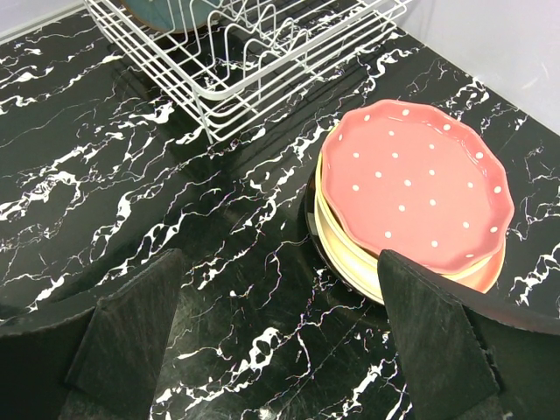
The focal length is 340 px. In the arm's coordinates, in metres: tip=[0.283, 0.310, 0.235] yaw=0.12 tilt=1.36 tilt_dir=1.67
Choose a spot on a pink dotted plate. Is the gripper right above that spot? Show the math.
Pink dotted plate: at (415, 185)
Going straight down, the gripper lands at: (260, 336)
Offset right in the image ≈ 0.152 m
Offset up in the image ≈ 0.138 m
Image right, in the arm's axes = (cos(yaw), sin(yaw)) = (cos(0.12), sin(0.12)) = (0.993, 0.120)
Image up, in the arm's axes = (-sin(yaw), cos(yaw)) = (-0.120, 0.993)
Move = offset right × image right + offset up × image up = 0.152 × (0.993, 0.120) + 0.138 × (-0.120, 0.993) = (0.134, 0.155) m
Target = tip + move = (0.283, 0.310) + (0.134, 0.155) = (0.417, 0.465) m
Distance to move = √(0.134² + 0.155²) = 0.205 m
Lined up (within 0.02 m)? 0.205 ≥ 0.02, so no
